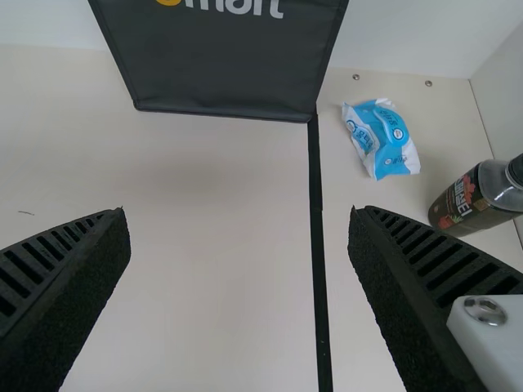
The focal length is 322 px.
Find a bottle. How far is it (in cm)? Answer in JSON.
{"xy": [470, 203], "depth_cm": 39.0}
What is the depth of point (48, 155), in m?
0.476
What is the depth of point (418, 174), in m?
0.513
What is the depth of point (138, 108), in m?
0.518
